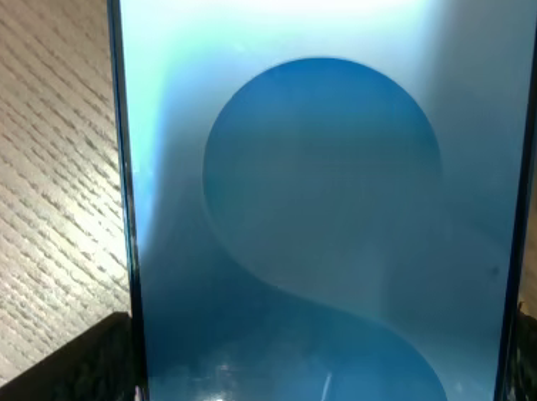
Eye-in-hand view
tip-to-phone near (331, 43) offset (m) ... 0.00 to the right, 0.06 up, 0.01 forward
